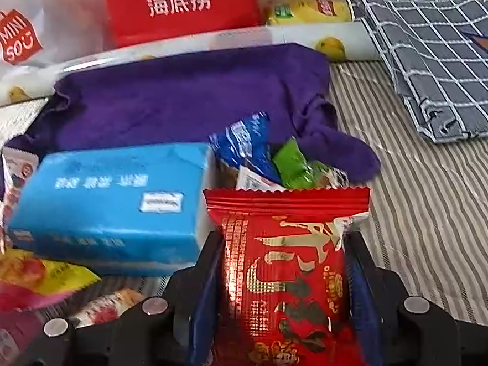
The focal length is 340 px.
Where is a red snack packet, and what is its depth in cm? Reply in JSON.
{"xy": [285, 340], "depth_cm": 8.6}
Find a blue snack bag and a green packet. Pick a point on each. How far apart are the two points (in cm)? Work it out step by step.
Blue snack bag: pixel (242, 145), depth ≈ 24.0 cm
Green packet: pixel (297, 173), depth ≈ 22.5 cm
Gap in the image plane ≈ 4.3 cm
Depth gap = 24.0 - 22.5 = 1.5 cm
Distance = sqrt(gap in the image plane^2 + depth gap^2) = sqrt(4.3^2 + 1.5^2) = 4.6 cm
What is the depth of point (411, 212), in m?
0.256
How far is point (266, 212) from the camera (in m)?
0.108
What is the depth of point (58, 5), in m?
0.389
